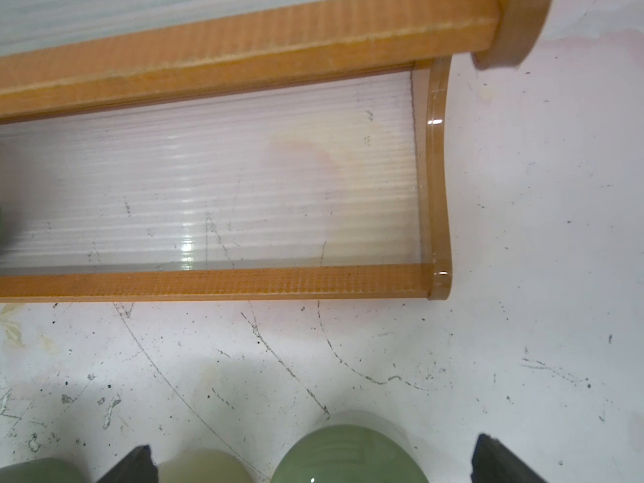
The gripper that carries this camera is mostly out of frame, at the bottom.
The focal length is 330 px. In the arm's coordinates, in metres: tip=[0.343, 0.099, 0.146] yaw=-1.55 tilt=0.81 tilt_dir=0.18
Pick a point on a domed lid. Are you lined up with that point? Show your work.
Domed lid: pixel (344, 469)
Spot straight below the gripper: (335, 436)
Offset right in the image ~ 0.004 m
Offset up in the image ~ -0.012 m
Image right, in the arm's axes = (cos(yaw), sin(yaw)) = (cos(-1.55), sin(-1.55)) = (0.021, -1.000)
Image up, in the arm's axes = (-sin(yaw), cos(yaw)) = (1.000, 0.021)
Move = offset right * image right + offset up * image up = 0.004 * (0.021, -1.000) + (-0.012) * (1.000, 0.021) = (-0.012, -0.004) m
Target = tip + move = (0.343, 0.099) + (-0.012, -0.004) = (0.331, 0.095) m
Length of the move = sqrt((-0.012)**2 + (-0.004)**2) = 0.013 m
Lined up (within 0.02 m)? 0.013 < 0.02, so yes
